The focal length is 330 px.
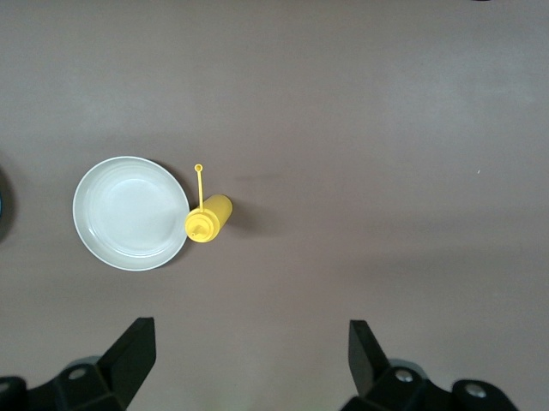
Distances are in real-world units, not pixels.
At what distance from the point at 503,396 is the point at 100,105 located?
2.034 feet

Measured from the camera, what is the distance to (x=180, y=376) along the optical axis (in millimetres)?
637

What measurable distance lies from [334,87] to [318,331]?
17.21 inches

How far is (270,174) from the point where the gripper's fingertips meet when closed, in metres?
0.419

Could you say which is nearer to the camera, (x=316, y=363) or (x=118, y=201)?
(x=118, y=201)

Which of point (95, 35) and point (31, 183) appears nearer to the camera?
point (95, 35)

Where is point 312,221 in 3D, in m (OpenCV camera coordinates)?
(0.063, 0.025, 0.581)

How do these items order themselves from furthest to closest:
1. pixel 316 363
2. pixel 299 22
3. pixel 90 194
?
pixel 316 363 > pixel 90 194 > pixel 299 22

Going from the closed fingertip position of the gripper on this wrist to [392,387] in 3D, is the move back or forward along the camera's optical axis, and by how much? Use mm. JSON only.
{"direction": "back", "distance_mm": 65}

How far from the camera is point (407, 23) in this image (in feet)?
1.723

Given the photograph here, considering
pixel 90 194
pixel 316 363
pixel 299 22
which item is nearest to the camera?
pixel 299 22

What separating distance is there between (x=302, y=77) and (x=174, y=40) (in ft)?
0.702

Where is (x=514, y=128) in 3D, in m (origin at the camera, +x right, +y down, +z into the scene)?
(0.400, -0.133, 0.554)

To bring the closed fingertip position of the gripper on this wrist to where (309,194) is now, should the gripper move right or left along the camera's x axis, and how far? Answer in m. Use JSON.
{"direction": "right", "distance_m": 0.067}

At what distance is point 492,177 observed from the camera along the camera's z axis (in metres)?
0.569

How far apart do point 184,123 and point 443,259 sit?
0.513 m

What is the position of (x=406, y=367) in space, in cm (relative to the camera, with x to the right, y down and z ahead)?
(4.2, 5.3, 10.8)

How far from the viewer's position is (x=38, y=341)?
0.624 metres

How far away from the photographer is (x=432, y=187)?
1.875 feet

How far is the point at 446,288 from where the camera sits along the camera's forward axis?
1.983ft

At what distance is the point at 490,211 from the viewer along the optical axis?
57.9 centimetres

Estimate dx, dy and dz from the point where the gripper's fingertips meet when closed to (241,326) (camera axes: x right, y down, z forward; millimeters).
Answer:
(-55, 164, 454)

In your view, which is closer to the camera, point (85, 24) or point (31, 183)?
point (85, 24)

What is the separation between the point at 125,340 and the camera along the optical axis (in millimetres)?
127

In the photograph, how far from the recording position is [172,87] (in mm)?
543

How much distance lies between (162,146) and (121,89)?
0.371 ft

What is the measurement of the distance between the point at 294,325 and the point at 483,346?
0.362 meters
